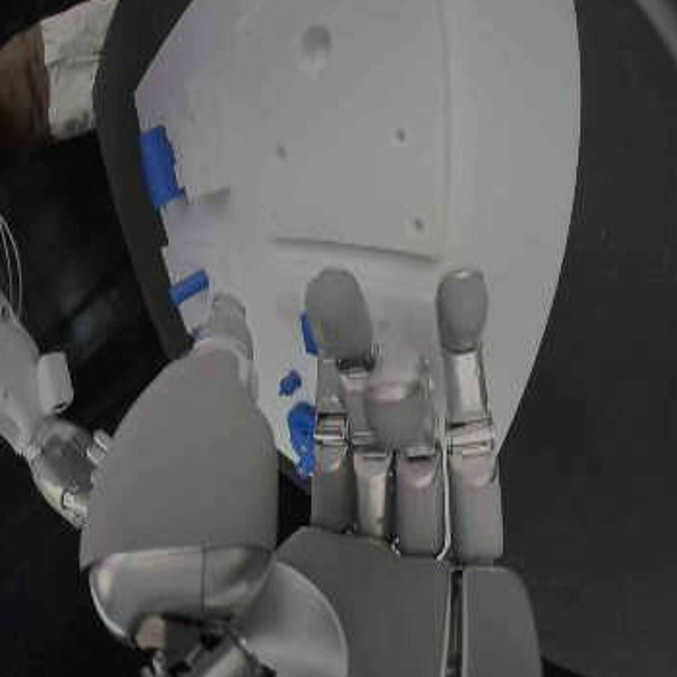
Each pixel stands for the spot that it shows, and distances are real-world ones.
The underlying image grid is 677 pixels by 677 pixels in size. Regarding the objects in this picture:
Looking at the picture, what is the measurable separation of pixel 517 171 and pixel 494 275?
0.04m

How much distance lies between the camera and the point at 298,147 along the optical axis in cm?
12.6

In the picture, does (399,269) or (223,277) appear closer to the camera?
(399,269)

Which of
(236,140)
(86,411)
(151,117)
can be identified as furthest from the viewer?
(86,411)

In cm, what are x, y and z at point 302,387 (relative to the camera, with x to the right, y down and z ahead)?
(-3.1, 3.4, 22.2)

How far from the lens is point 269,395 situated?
0.27 meters

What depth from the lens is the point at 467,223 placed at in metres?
0.10

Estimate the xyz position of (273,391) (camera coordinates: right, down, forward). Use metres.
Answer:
(-0.067, 0.043, 0.261)

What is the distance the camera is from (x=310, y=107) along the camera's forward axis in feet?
0.37

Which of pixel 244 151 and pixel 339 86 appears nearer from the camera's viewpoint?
pixel 339 86

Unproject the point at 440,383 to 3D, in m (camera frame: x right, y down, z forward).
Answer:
(0.055, 0.019, 0.136)

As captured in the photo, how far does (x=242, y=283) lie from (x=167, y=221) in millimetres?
156

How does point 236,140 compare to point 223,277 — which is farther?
point 223,277

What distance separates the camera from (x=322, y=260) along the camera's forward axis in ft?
0.51

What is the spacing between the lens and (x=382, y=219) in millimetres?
118

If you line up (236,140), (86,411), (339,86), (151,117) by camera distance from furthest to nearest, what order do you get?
1. (86,411)
2. (151,117)
3. (236,140)
4. (339,86)

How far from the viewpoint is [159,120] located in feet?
0.63

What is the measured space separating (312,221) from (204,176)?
93mm

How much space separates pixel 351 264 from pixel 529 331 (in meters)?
0.09

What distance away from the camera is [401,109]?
0.09 m

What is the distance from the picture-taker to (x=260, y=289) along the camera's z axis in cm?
20.1

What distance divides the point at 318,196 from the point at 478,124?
81 mm

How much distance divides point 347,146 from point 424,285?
6.4cm
